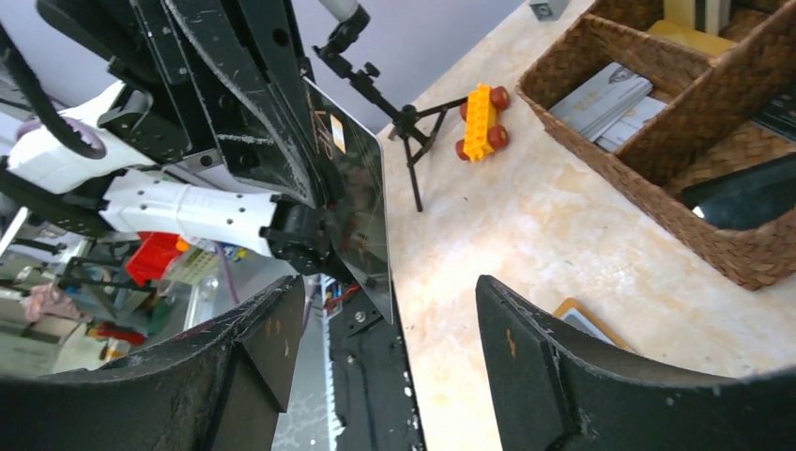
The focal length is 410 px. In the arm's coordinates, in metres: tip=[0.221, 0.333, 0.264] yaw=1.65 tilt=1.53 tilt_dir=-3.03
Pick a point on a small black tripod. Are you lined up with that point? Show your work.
Small black tripod: pixel (405, 116)
Spot straight below the gripper: (603, 410)
Gap right in the picture ≈ -0.123 m
Gap up in the picture ≈ 0.374 m
Picture right, in the arm's axes = (cos(yaw), sin(yaw)) = (cos(1.65), sin(1.65)) = (-0.079, 0.997)
Picture up, in the arm's axes = (-sin(yaw), cos(yaw)) = (-0.997, -0.079)
Move = gap right × picture right + gap up × picture up = -0.123 × (-0.079, 0.997) + 0.374 × (-0.997, -0.079) = (-0.363, -0.152) m
New position = tip + move = (0.221, 0.333) + (-0.363, -0.152) = (-0.142, 0.181) m
Distance to move = √((-0.363)² + (-0.152)²) = 0.394 m
Lined up (within 0.02 m)? 0.394 ≥ 0.02, so no
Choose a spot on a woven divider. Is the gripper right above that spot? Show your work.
Woven divider: pixel (697, 143)
Spot straight below the gripper: (603, 410)
Gap right in the picture ≈ 0.136 m
Gap up in the picture ≈ 0.174 m
Picture right, in the arm's axes = (cos(yaw), sin(yaw)) = (cos(1.65), sin(1.65)) = (-0.079, 0.997)
Picture up, in the arm's axes = (-sin(yaw), cos(yaw)) = (-0.997, -0.079)
Move = gap right × picture right + gap up × picture up = 0.136 × (-0.079, 0.997) + 0.174 × (-0.997, -0.079) = (-0.184, 0.122) m
New position = tip + move = (0.221, 0.333) + (-0.184, 0.122) = (0.037, 0.455) m
Distance to move = √((-0.184)² + 0.122²) = 0.221 m
Lined up (within 0.02 m)? 0.221 ≥ 0.02, so no
